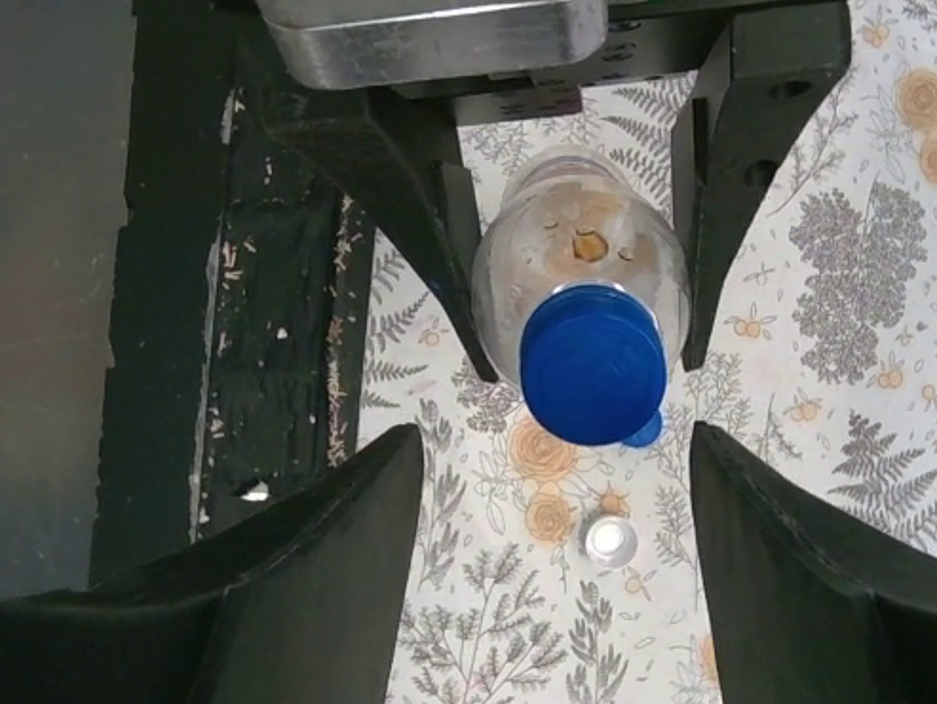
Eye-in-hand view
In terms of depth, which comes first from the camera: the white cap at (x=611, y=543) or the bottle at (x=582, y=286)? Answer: bottle
